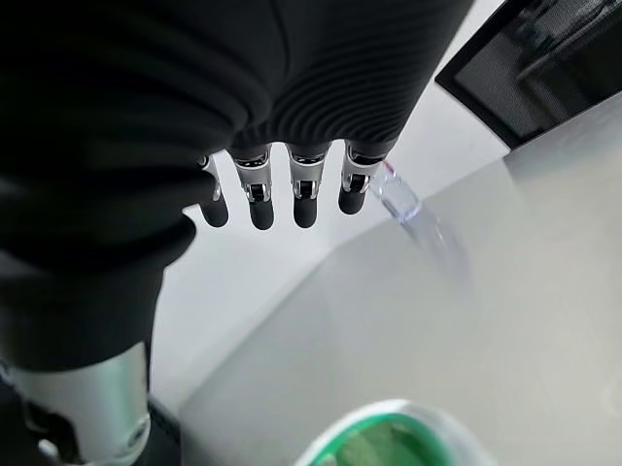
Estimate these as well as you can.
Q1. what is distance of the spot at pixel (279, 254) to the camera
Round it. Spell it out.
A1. thirty inches

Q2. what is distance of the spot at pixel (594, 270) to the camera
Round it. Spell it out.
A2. eight inches

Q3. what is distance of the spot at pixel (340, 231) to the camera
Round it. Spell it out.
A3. thirty-one inches

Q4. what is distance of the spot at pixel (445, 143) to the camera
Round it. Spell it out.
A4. twenty-five inches

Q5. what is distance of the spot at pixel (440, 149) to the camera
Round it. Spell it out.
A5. twenty-five inches

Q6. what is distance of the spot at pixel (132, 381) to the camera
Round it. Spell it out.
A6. three inches

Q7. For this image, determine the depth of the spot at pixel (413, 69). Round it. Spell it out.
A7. three inches

